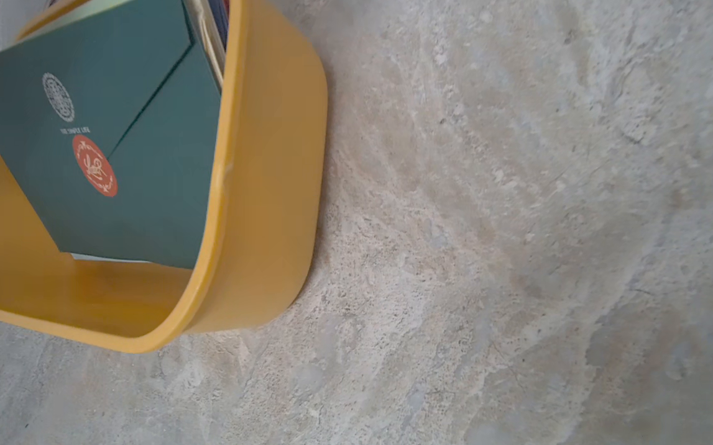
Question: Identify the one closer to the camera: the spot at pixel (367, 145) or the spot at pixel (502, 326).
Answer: The spot at pixel (502, 326)

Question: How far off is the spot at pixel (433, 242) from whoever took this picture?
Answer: About 173 millimetres

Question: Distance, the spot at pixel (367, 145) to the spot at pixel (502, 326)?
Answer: About 102 millimetres

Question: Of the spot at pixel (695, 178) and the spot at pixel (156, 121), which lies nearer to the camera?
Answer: The spot at pixel (695, 178)

